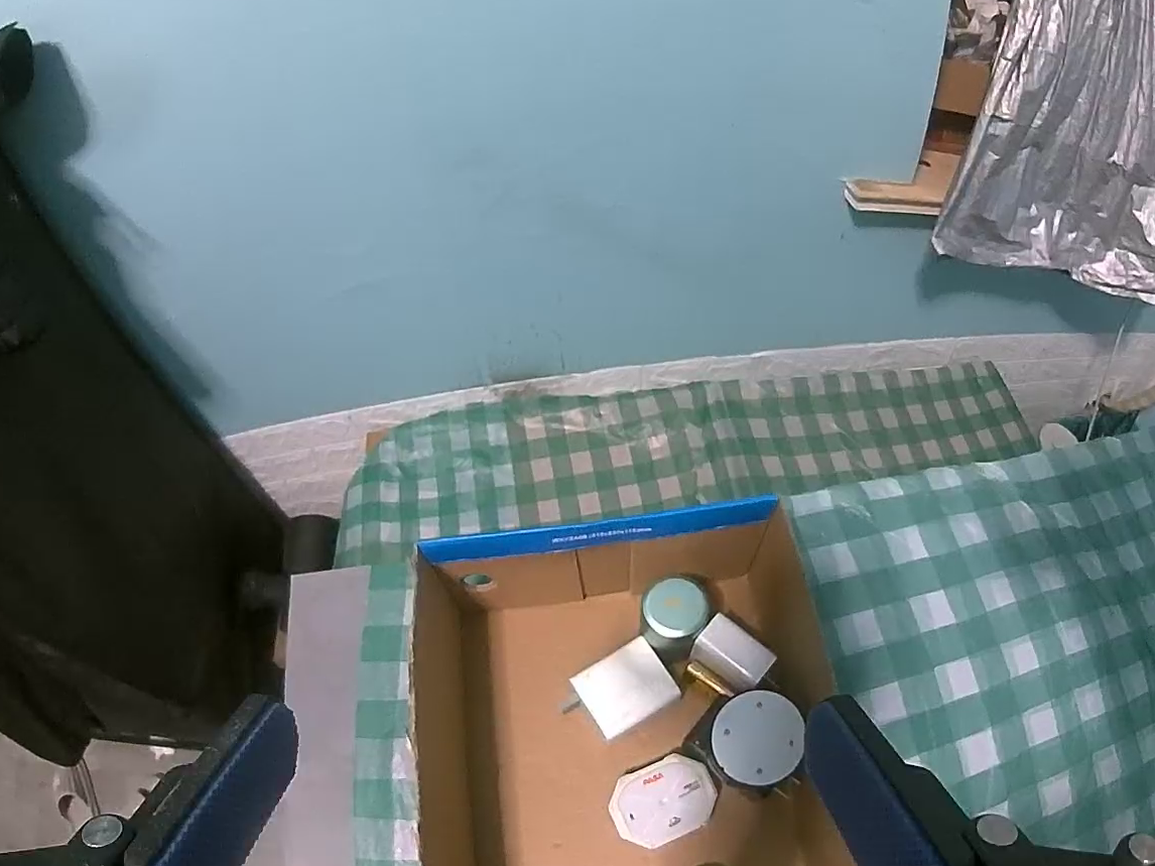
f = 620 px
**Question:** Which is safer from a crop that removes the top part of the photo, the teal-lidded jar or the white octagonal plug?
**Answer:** the white octagonal plug

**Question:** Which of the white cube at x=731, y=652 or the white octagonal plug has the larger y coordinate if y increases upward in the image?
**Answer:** the white cube

